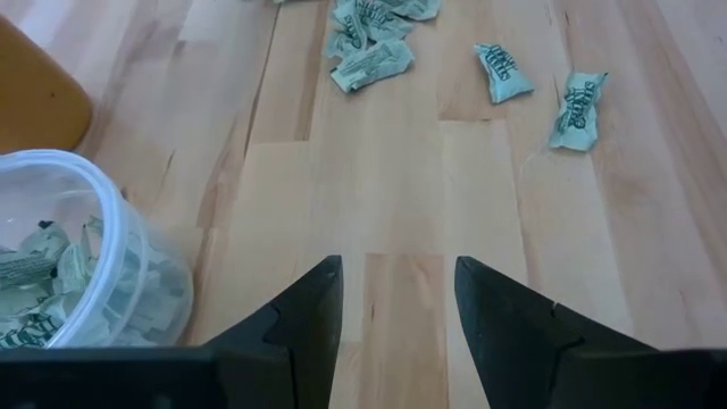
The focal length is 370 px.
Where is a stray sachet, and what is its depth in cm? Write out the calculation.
Location: (574, 135)
Edge pixels: (560, 107), (597, 113)
Apparent span = √((597 - 560)² + (113 - 107)²) = 37 px
Actual span ≈ 2.2 cm
Distance from the camera = focal length × actual span / apparent span = 370 × 2.2 / 37 = 22.0 cm
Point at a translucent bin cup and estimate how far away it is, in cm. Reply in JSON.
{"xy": [132, 310], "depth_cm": 15.2}
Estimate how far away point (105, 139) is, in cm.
27.5
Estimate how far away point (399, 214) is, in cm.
21.9
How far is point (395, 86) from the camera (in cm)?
26.1
